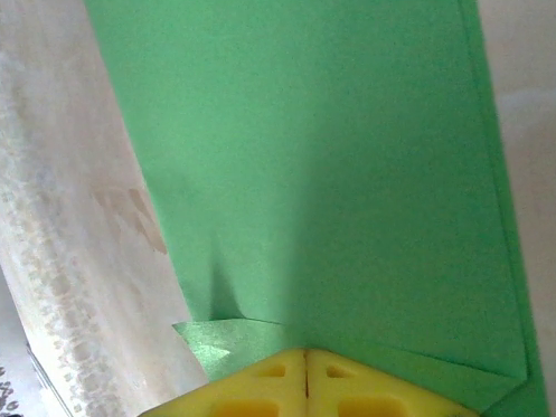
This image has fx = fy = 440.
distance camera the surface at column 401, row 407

Approx. 6.8 centimetres

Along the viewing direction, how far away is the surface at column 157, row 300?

Approx. 15.7 centimetres

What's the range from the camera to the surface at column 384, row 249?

Approx. 6.7 centimetres

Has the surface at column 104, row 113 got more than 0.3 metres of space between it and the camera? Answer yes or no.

No

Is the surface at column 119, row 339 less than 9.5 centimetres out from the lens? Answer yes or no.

No

